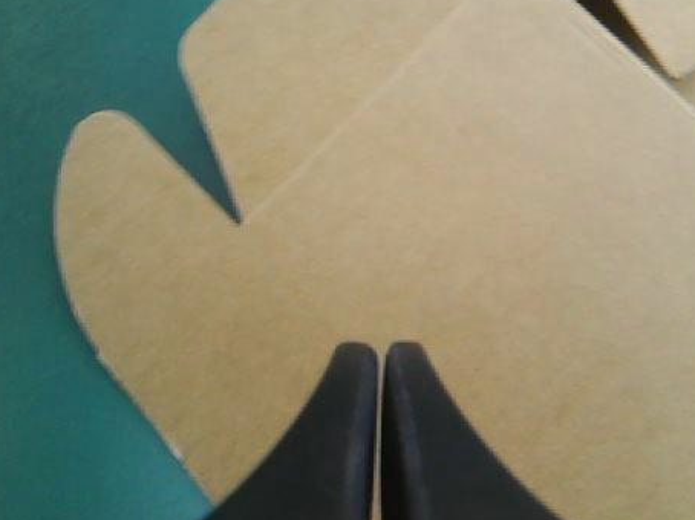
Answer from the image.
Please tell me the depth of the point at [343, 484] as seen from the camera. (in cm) 8.1 cm
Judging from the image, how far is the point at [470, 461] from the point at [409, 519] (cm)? 1.2 cm
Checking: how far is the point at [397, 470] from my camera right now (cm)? 9.3 cm
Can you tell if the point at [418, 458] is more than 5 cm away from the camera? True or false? true
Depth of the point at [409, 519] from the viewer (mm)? 77 mm
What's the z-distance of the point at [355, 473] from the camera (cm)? 8.4 cm
